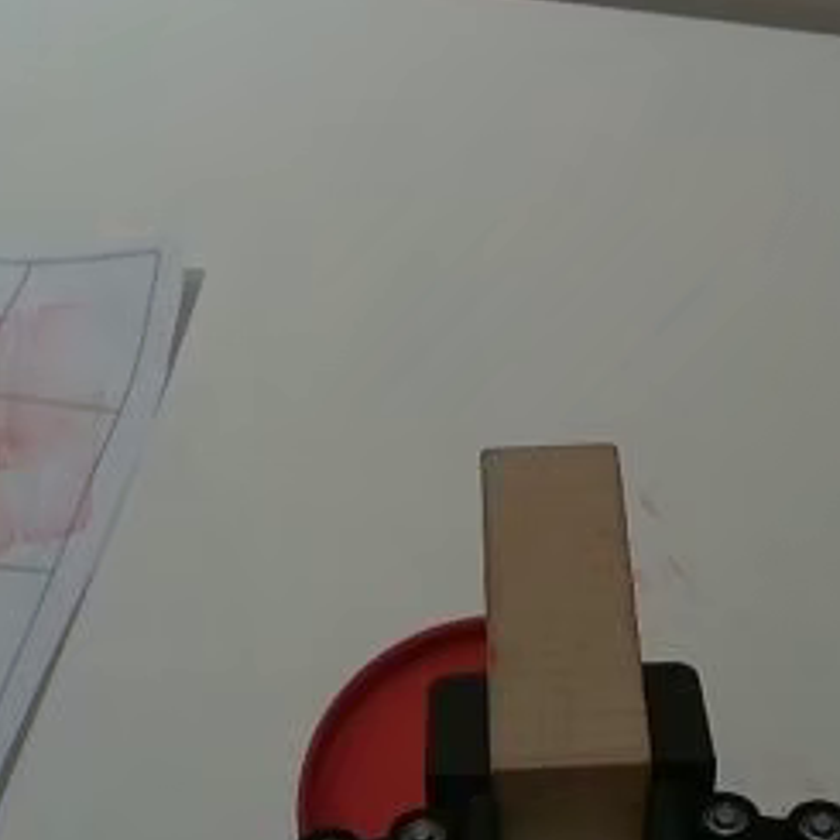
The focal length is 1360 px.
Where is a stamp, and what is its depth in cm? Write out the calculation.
Location: (560, 646)
Opposite edges: (488, 662), (638, 652)
Span in the image = √((638 - 488)² + (662 - 652)²) = 150 px
Physical span ≈ 1.8 cm
Depth = focal length · physical span / span in the image = 1360 · 1.8 / 150 = 16.3 cm
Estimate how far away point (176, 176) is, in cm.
31.8
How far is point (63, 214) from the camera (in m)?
0.310
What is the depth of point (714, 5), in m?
0.363
